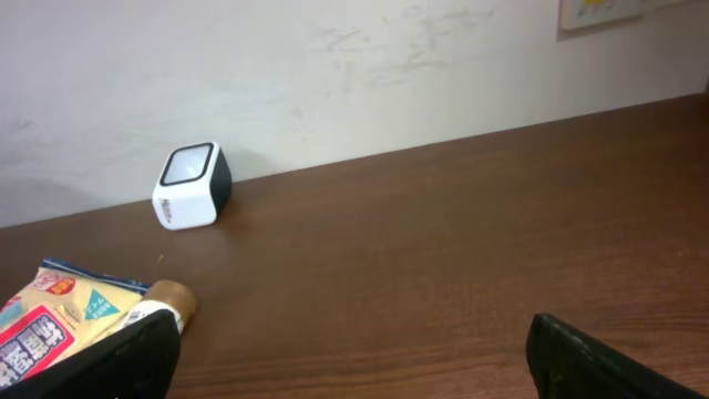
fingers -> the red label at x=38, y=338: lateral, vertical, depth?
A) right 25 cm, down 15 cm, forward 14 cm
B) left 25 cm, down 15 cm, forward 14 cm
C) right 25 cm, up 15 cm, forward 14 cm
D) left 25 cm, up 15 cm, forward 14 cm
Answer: B
